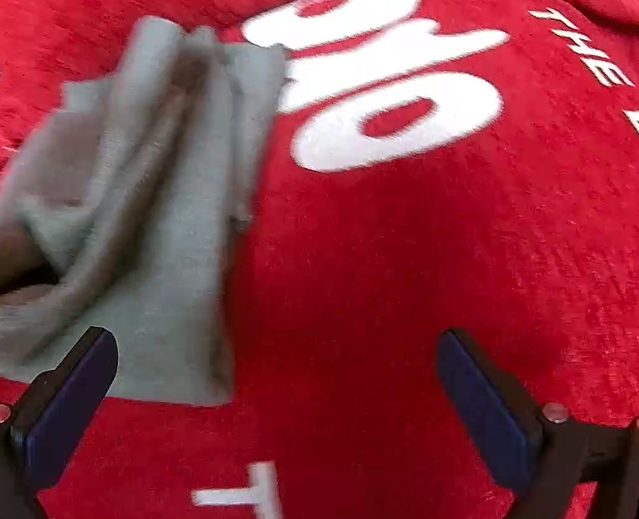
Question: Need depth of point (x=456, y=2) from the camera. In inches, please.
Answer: 9.0 inches

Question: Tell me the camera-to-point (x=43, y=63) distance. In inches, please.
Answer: 10.5 inches

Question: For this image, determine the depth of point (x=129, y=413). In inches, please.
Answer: 6.8 inches

